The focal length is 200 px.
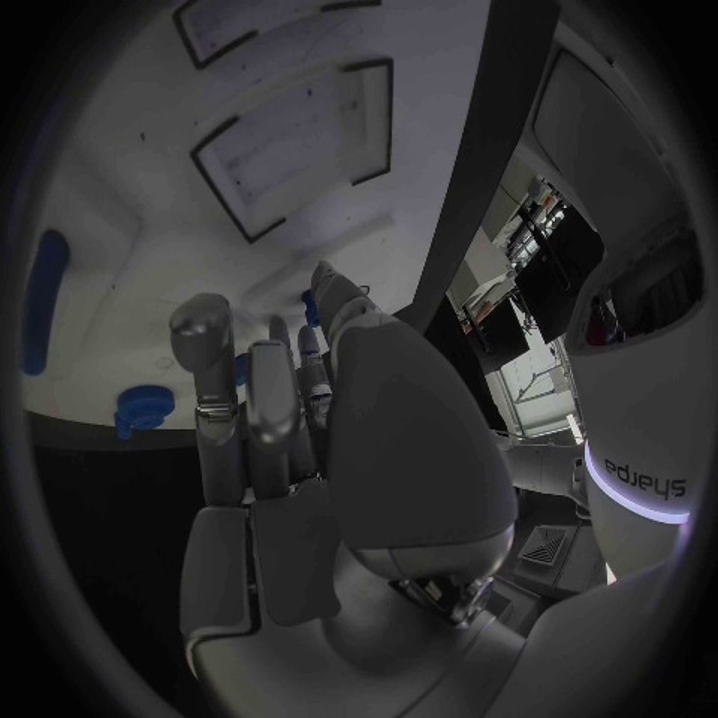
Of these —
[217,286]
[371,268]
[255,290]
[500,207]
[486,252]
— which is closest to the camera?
[217,286]

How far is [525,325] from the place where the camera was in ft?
7.766

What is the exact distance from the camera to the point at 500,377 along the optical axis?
3154mm

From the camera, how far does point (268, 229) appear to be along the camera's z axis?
7.4 cm

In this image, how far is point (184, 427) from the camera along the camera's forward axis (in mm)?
235

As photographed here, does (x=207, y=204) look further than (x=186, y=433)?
No

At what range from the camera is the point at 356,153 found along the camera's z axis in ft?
0.208

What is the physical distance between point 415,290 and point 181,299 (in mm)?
257

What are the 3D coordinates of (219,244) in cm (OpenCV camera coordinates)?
(-6.8, -4.7, 8.2)

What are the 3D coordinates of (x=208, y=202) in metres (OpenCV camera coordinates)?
(-0.063, -0.054, 0.064)

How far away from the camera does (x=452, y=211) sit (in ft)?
0.508

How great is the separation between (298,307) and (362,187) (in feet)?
0.287

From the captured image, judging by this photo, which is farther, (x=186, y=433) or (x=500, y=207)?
(x=500, y=207)

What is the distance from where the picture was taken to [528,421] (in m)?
2.972

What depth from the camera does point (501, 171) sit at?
132 mm

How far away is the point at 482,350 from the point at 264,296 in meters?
1.746

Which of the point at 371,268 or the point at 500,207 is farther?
the point at 500,207

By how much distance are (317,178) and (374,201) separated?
0.054 metres

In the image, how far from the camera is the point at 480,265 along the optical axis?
4.204ft

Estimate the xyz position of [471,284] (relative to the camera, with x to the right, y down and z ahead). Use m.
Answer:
(0.874, -0.442, 1.306)

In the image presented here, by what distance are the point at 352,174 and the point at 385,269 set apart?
106 mm

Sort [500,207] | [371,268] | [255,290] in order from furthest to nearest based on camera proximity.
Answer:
[500,207] → [371,268] → [255,290]

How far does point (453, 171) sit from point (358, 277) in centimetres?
10.2
